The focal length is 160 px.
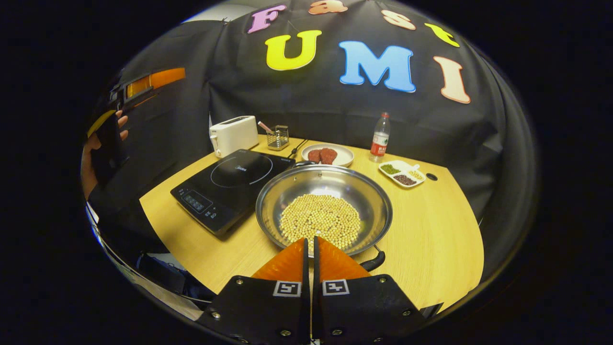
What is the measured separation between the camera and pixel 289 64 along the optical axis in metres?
0.571

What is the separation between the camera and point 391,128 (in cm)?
60.2

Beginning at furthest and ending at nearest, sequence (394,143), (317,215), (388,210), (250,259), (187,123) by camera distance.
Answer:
(187,123) → (394,143) → (317,215) → (388,210) → (250,259)

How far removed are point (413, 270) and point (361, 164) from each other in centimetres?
47.2

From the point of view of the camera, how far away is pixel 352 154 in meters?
0.586

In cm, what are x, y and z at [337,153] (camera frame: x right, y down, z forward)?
(12.7, -11.2, 63.6)

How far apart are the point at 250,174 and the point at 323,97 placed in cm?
54.5

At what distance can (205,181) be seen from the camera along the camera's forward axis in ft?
1.166

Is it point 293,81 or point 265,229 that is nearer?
point 265,229

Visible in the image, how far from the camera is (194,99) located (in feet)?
2.457

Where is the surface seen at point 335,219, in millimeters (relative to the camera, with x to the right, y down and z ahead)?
(62, 106, 317)

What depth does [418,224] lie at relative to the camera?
0.294 m

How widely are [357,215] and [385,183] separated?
8.11 inches

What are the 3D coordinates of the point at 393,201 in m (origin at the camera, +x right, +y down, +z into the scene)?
(0.243, 0.080, 0.382)

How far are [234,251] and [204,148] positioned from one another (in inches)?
42.54

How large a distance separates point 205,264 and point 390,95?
889 mm

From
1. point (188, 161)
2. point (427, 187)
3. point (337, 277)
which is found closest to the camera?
point (337, 277)

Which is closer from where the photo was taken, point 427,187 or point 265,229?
point 265,229

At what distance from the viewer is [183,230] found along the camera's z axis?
0.853 ft

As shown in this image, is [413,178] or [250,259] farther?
[413,178]

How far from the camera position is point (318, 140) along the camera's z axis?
78.4 centimetres

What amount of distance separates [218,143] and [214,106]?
546 mm

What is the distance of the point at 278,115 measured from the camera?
0.778 m
